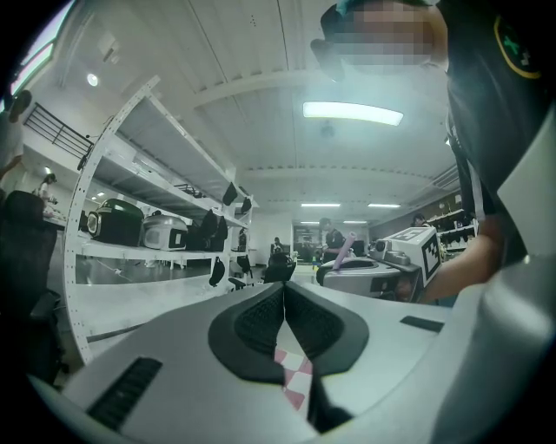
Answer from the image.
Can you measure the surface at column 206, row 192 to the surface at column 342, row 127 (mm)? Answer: 2369 mm
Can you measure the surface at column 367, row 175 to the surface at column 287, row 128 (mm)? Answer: 2115 mm
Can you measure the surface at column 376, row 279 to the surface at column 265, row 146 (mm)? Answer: 2611 mm
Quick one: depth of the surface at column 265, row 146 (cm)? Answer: 226.4 cm
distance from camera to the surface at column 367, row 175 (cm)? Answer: 264.1 cm
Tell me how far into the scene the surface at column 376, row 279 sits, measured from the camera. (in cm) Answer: 13.6 cm
